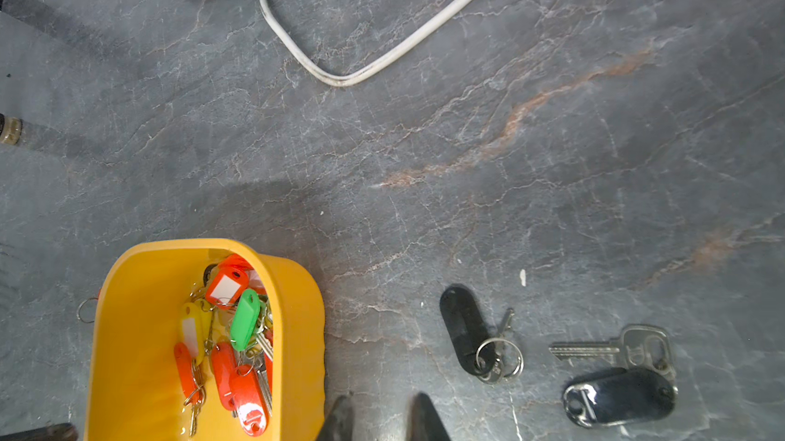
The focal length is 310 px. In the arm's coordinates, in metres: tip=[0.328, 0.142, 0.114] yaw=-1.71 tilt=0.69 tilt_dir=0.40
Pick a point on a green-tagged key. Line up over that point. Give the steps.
Green-tagged key: pixel (250, 303)
Going straight down, the gripper lands at: (450, 333)
Error right in the image ~ -0.145 m
Error up in the image ~ 0.011 m
Image right, in the arm's axes = (cos(yaw), sin(yaw)) = (cos(-1.71), sin(-1.71)) = (-0.139, -0.990)
Image up, in the arm's axes = (-sin(yaw), cos(yaw)) = (0.990, -0.139)
Move = error right * image right + error up * image up = -0.145 * (-0.139, -0.990) + 0.011 * (0.990, -0.139) = (0.031, 0.142) m
Goal = tip + move = (0.328, 0.142) + (0.031, 0.142) = (0.359, 0.284) m
Distance to move = sqrt(0.031**2 + 0.142**2) = 0.145 m
Lined up before the move (within 0.02 m)? 0.145 >= 0.02, so no
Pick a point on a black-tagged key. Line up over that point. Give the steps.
Black-tagged key: pixel (618, 396)
Going straight down, the gripper lands at: (450, 333)
Error right in the image ~ 0.084 m
Error up in the image ~ -0.022 m
Image right, in the arm's axes = (cos(yaw), sin(yaw)) = (cos(-1.71), sin(-1.71)) = (-0.139, -0.990)
Image up, in the arm's axes = (-sin(yaw), cos(yaw)) = (0.990, -0.139)
Move = error right * image right + error up * image up = 0.084 * (-0.139, -0.990) + (-0.022) * (0.990, -0.139) = (-0.033, -0.080) m
Goal = tip + move = (0.328, 0.142) + (-0.033, -0.080) = (0.295, 0.062) m
Distance to move = sqrt((-0.033)**2 + (-0.080)**2) = 0.087 m
Lined up before the move (within 0.02 m)? 0.087 >= 0.02, so no
